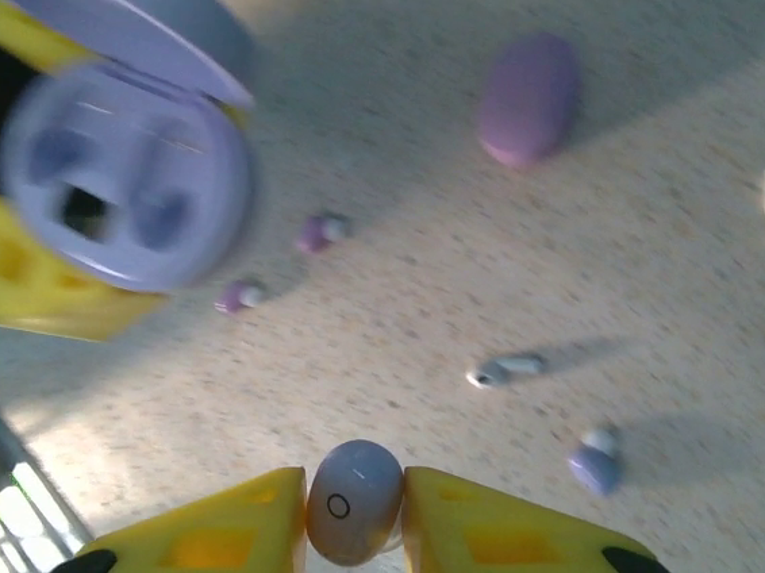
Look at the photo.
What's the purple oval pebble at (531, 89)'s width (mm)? Around 40 mm
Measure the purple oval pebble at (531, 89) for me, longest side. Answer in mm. Around 61 mm
